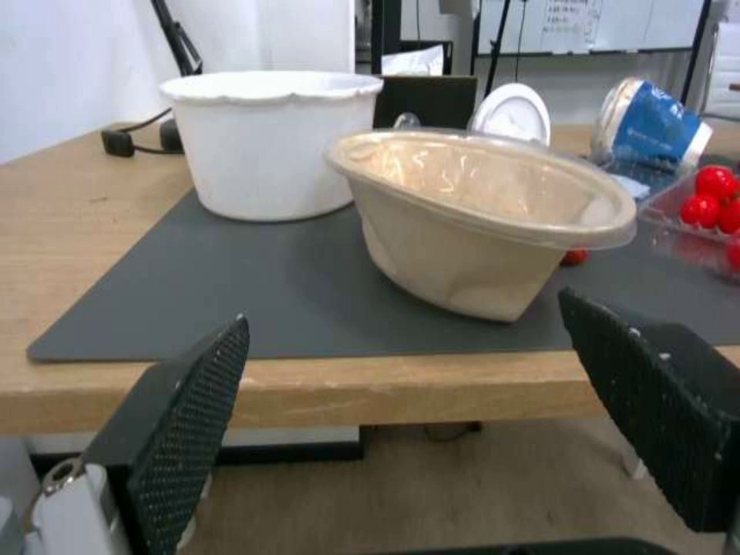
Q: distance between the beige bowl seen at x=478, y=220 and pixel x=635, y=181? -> around 36.7 cm
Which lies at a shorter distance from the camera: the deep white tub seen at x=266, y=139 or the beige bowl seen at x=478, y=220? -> the beige bowl
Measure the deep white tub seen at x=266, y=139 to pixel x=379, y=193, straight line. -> around 15.5 cm
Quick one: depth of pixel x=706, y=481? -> around 6.8 cm
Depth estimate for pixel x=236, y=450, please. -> around 109.4 cm
